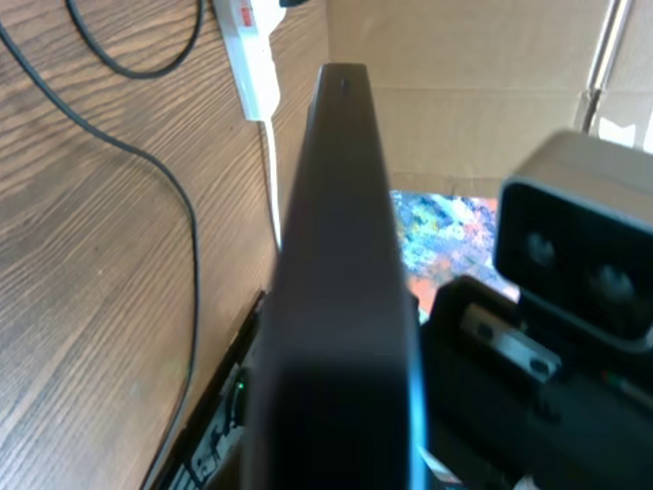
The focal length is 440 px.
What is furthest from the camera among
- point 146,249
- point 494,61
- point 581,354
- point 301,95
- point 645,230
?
point 494,61

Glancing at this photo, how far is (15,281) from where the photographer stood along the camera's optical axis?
261 millimetres

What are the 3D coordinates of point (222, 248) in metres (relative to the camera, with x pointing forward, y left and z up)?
(0.505, 0.120, -0.004)

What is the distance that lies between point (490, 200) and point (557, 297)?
0.854 metres

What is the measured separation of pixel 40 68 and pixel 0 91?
0.032 m

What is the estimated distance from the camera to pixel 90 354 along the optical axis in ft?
1.073

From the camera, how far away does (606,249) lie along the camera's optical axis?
101 mm

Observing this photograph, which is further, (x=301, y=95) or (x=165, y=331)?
(x=301, y=95)

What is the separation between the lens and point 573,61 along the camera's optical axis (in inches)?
27.86

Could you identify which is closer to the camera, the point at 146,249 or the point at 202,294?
the point at 146,249

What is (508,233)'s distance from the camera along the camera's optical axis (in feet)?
0.391

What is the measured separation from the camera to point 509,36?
2.319ft

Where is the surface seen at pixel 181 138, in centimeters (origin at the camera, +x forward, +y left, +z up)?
(40.7, 13.6, 10.0)

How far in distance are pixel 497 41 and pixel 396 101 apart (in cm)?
18.9

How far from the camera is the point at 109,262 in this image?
0.336 m

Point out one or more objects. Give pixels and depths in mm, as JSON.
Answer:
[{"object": "socket", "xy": [249, 55], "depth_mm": 464}, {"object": "cardboard panel", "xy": [456, 55], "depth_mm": 745}]

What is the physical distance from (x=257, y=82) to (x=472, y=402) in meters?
0.427

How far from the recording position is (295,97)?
66.2 centimetres
